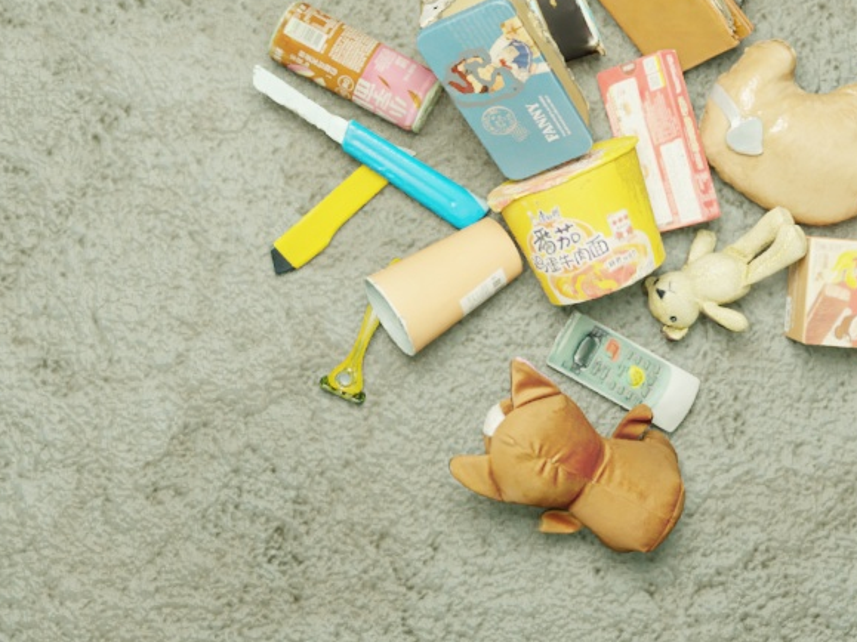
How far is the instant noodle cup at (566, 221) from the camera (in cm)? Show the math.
Edge pixels: (490, 206), (636, 141)
Physical span across the line of sight ≈ 13.7 cm
Apparent span = sqrt((636 - 490)^2 + (206 - 141)^2) = 160 px
Focal length ≈ 1360 px
Depth = focal length * physical span / apparent span = 1360 * 13.7 / 160 = 116.5 cm
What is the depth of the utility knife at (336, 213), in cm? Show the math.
Edge pixels: (274, 271), (383, 176)
Physical span across the line of sight ≈ 12.8 cm
Apparent span = sqrt((383 - 274)^2 + (271 - 176)^2) = 145 px
Depth = focal length * physical span / apparent span = 1360 * 12.8 / 145 = 120.1 cm
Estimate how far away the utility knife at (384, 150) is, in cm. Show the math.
Edge pixels: (254, 68), (479, 220)
Physical span across the line of sight ≈ 23.7 cm
Apparent span = sqrt((479 - 254)^2 + (220 - 68)^2) = 272 px
Depth = focal length * physical span / apparent span = 1360 * 23.7 / 272 = 118.5 cm
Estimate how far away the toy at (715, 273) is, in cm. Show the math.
Edge pixels: (664, 334), (791, 214)
Physical span across the line of sight ≈ 15.3 cm
Apparent span = sqrt((791 - 664)^2 + (334 - 214)^2) = 175 px
Depth = focal length * physical span / apparent span = 1360 * 15.3 / 175 = 118.9 cm
